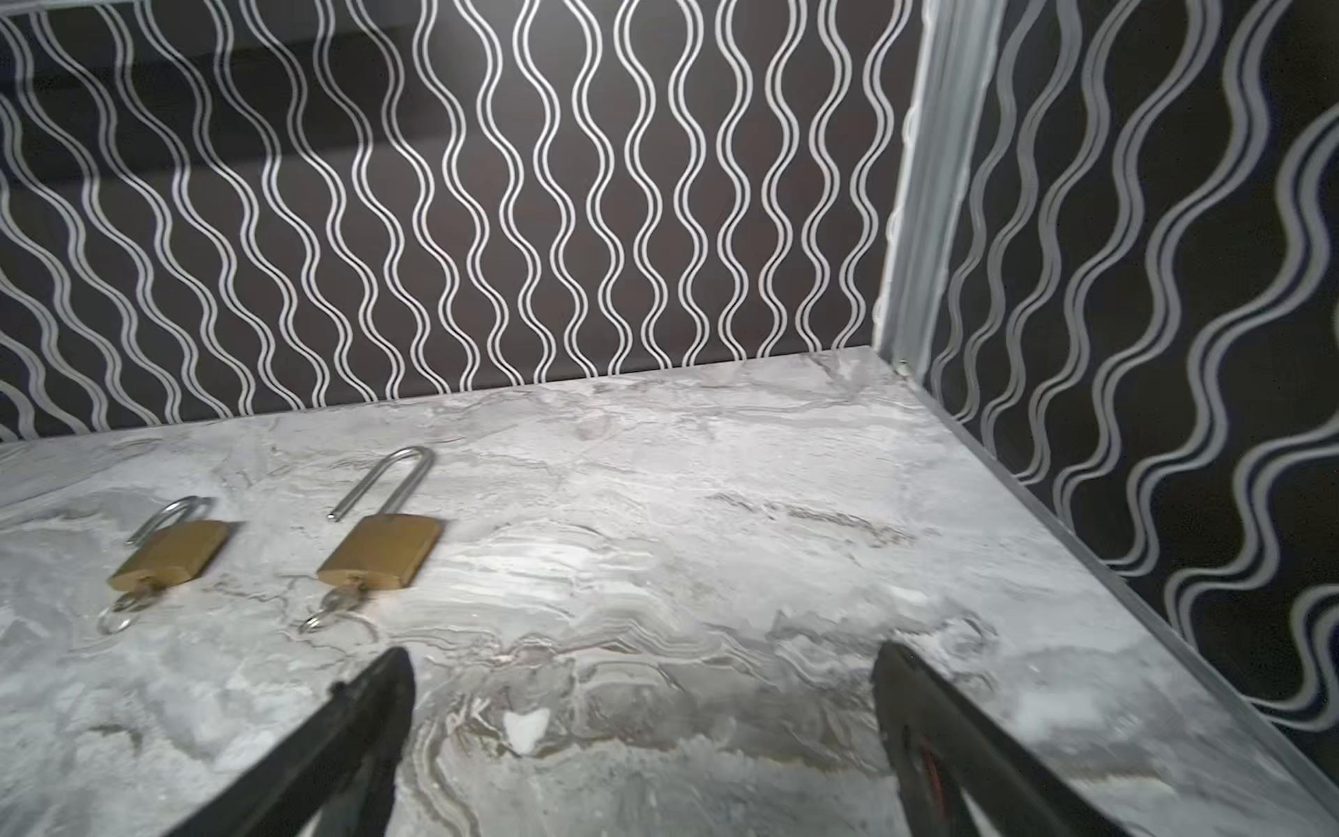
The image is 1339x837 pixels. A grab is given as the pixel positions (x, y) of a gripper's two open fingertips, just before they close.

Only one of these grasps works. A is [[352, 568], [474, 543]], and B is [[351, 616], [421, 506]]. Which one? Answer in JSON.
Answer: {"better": "B", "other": "finger_hits_object"}

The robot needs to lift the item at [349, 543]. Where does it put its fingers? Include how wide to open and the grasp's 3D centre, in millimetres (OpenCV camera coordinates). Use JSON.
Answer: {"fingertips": [[342, 615], [419, 506]], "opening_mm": 84, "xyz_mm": [-168, 90, 303]}

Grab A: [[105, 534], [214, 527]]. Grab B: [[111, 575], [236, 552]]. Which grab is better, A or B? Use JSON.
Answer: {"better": "B", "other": "finger_hits_object"}

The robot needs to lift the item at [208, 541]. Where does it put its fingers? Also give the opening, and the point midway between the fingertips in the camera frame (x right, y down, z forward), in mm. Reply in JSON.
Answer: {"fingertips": [[110, 571], [241, 551]], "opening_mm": 86, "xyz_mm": [-317, 98, 315]}

